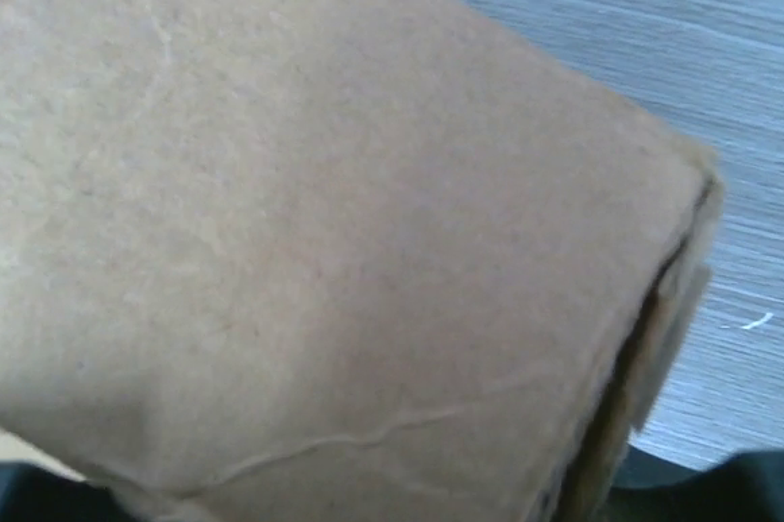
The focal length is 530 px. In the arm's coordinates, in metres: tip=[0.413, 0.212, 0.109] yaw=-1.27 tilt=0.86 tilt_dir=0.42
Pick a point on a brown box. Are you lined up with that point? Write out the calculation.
Brown box: at (347, 279)
Going straight down, the gripper lands at: (438, 338)
Gap right in the image ≈ 0.005 m (as if seen from straight overhead; perspective puts the point's pixel left of the landing spot)
Gap up in the image ≈ 0.023 m
Image right, in the arm's axes = (cos(yaw), sin(yaw)) = (cos(-1.27), sin(-1.27)) = (0.296, -0.955)
Image up, in the arm's axes = (-sin(yaw), cos(yaw)) = (0.955, 0.296)
Move = gap right × image right + gap up × image up = 0.005 × (0.296, -0.955) + 0.023 × (0.955, 0.296) = (0.023, 0.002) m
Target = tip + move = (0.413, 0.212) + (0.023, 0.002) = (0.436, 0.214) m
Length of the move = √(0.023² + 0.002²) = 0.023 m
Lined up (within 0.02 m)? 0.023 ≥ 0.02, so no
